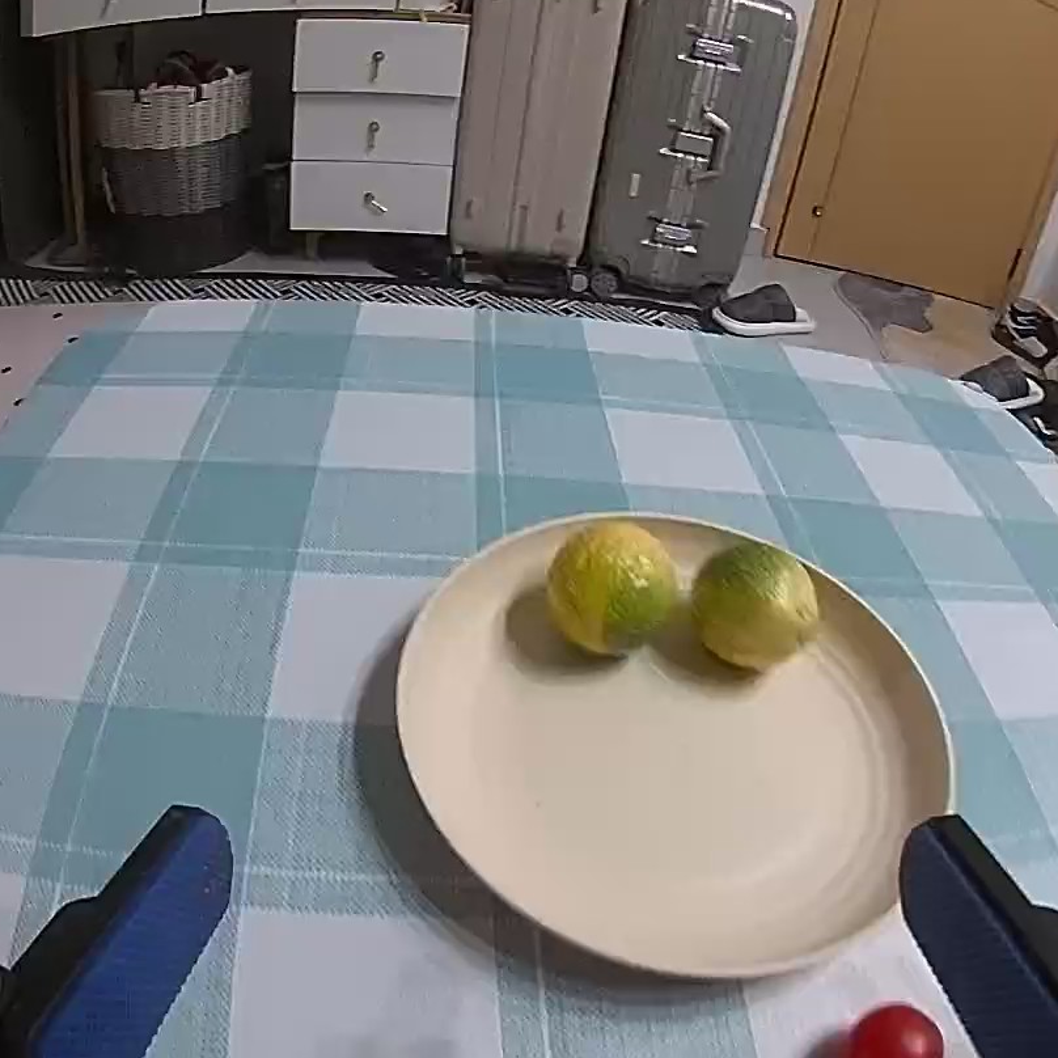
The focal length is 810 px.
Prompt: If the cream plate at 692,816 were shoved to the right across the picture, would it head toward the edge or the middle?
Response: The edge.

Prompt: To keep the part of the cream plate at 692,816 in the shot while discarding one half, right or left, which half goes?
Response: Left.

